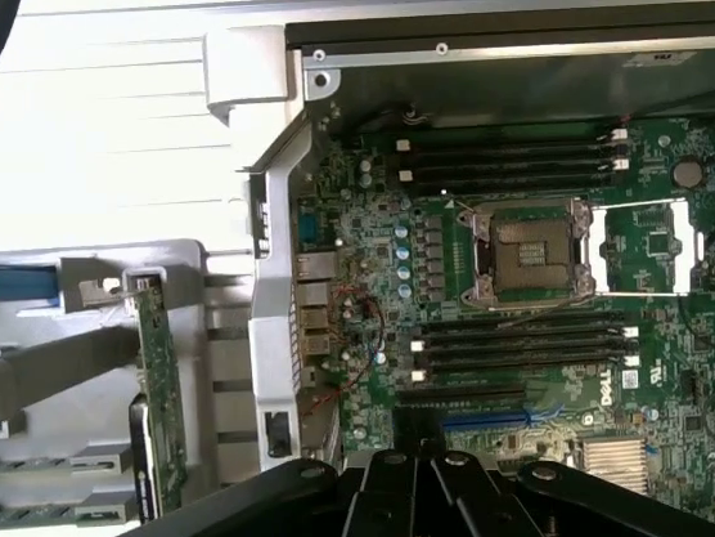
Between the motherboard at pixel <529, 250> and the blue rail at pixel <9, 285>, the lens is nearest to the blue rail.
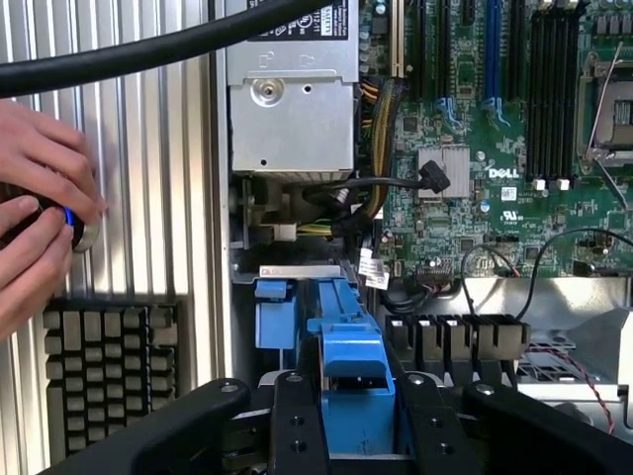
Between the spot at <318, 447> and the spot at <607, 50>, the lens is nearest to the spot at <318, 447>.
